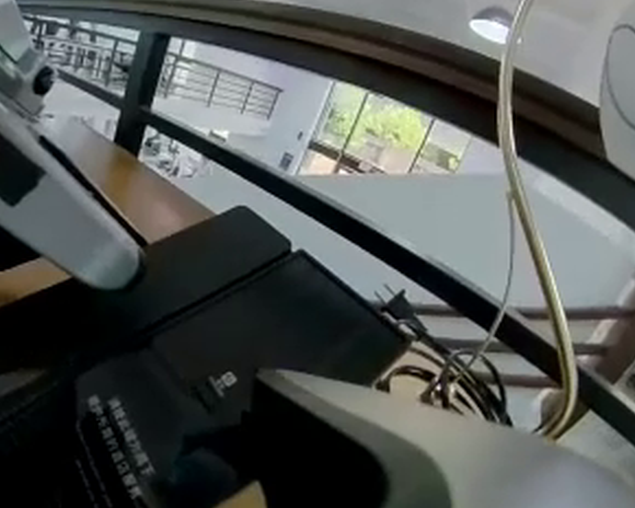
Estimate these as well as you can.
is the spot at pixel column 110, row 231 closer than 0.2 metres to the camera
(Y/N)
Y
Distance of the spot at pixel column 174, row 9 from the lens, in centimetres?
44.3 centimetres
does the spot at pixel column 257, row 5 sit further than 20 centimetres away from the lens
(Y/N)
Y
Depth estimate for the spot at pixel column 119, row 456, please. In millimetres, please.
88 millimetres
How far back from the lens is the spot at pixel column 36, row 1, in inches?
24.5 inches
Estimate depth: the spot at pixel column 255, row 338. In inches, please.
5.2 inches
